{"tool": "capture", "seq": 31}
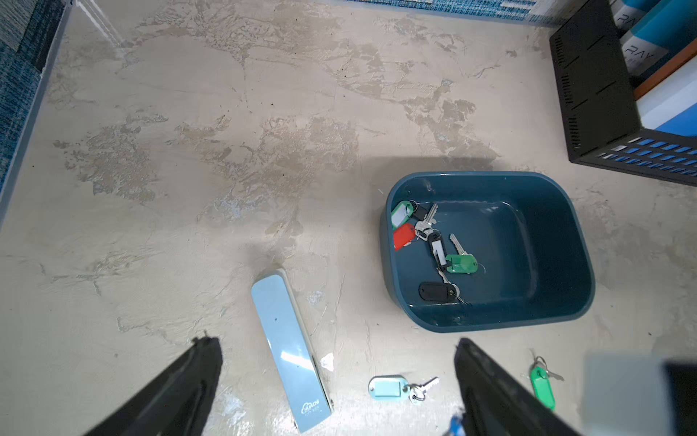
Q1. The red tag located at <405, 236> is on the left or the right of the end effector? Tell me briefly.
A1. Right, as far as I can tell.

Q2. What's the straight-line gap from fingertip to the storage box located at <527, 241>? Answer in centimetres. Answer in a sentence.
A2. The storage box located at <527, 241> is 37.7 cm away.

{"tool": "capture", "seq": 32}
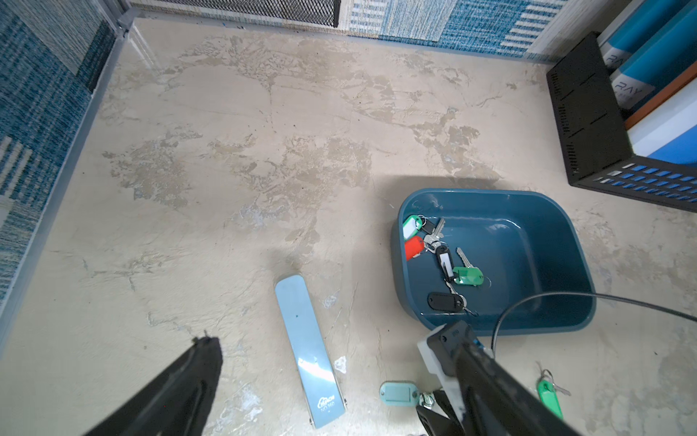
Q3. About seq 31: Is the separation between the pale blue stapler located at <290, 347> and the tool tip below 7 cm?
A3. No

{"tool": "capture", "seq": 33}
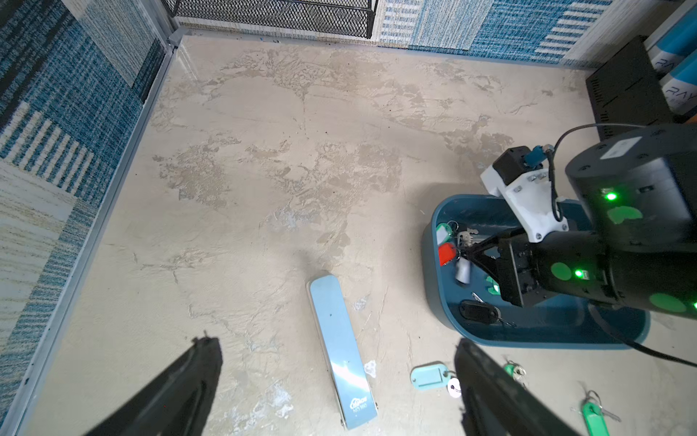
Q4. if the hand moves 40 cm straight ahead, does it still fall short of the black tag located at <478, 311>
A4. No

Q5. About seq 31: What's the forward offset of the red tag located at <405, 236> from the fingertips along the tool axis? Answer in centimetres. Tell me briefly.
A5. About 21.4 cm, forward only.

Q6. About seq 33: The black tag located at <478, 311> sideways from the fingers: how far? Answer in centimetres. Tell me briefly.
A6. Best guess: 18.6 cm right.

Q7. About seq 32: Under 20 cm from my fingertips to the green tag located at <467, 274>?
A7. No

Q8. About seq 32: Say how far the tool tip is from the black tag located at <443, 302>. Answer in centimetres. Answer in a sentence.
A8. The gap is 28.3 cm.

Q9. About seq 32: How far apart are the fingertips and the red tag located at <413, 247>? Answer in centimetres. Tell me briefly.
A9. Close to 27.5 cm.

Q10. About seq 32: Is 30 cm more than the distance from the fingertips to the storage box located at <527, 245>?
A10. No

